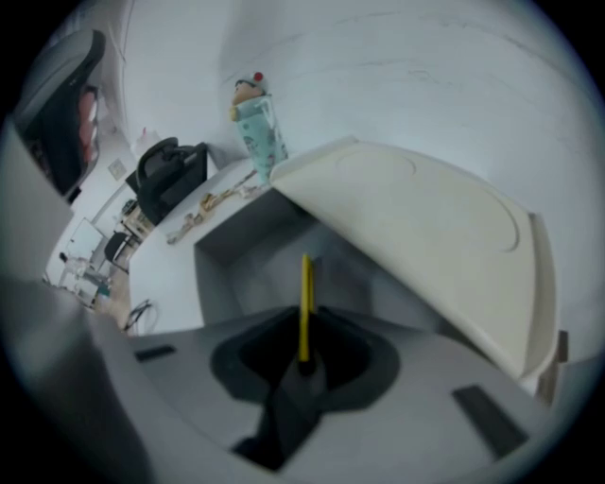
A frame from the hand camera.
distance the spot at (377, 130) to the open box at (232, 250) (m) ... 0.383
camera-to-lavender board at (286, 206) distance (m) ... lavender board not visible
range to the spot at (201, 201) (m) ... 0.303
